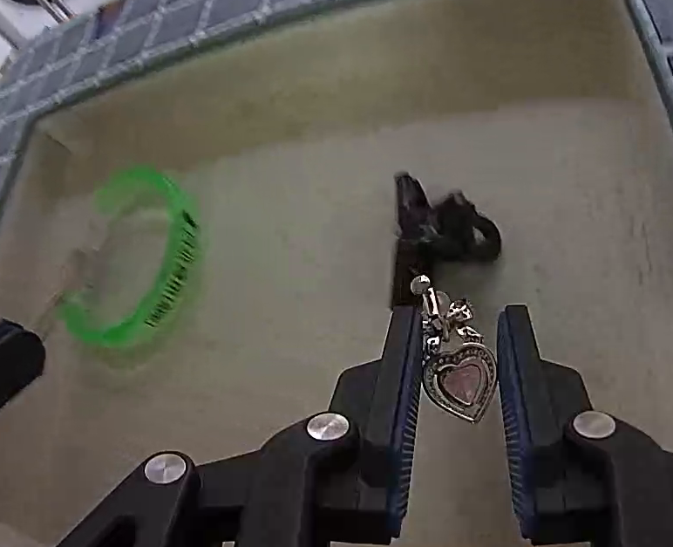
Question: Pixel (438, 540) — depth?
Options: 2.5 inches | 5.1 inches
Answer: 5.1 inches

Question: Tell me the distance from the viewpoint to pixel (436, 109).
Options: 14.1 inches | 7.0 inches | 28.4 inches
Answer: 7.0 inches

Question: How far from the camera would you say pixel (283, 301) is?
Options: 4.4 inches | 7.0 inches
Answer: 7.0 inches

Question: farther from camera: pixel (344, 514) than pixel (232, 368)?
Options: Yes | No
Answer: No

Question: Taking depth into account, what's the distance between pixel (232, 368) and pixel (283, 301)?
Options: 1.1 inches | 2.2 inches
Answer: 1.1 inches

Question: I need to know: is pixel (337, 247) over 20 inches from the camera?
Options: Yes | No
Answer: No

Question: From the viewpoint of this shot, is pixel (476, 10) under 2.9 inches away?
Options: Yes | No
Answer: No

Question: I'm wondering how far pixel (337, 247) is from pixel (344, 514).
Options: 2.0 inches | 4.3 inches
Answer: 4.3 inches

